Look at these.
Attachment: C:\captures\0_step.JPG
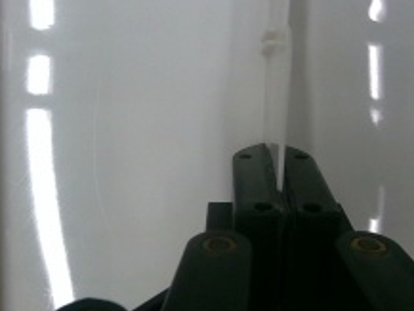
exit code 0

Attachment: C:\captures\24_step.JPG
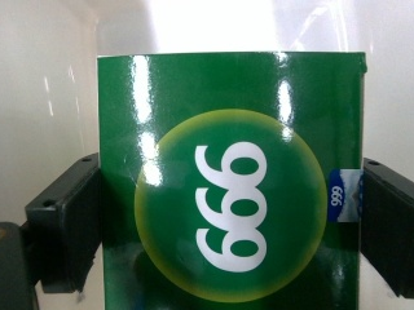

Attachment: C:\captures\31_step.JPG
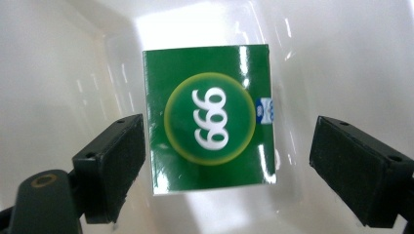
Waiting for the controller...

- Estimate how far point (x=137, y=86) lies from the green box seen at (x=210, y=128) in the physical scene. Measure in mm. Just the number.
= 105
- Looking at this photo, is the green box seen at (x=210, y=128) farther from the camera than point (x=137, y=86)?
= no
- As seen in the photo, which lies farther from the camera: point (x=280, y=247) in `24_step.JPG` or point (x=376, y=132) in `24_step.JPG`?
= point (x=376, y=132) in `24_step.JPG`
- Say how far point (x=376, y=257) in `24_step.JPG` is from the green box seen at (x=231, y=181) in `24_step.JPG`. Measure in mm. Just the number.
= 45
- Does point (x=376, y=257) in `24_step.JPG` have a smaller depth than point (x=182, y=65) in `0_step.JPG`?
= yes
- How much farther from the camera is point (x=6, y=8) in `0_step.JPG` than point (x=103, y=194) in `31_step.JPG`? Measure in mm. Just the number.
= 98
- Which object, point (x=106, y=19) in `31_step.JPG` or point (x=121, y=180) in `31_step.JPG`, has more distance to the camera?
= point (x=106, y=19) in `31_step.JPG`
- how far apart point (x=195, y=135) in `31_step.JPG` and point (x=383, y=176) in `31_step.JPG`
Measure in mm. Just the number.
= 87
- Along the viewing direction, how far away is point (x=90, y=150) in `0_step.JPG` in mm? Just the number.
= 170
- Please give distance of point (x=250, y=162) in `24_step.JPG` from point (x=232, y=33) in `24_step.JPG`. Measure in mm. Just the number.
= 118
